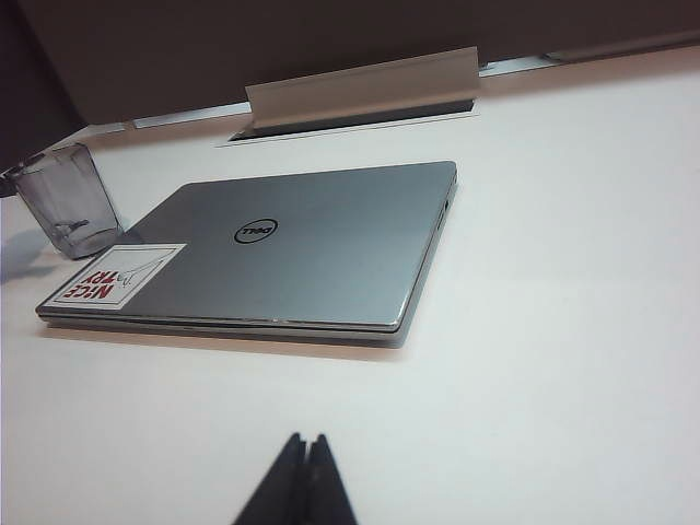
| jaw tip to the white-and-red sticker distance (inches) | 15 |
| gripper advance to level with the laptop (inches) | 10 |
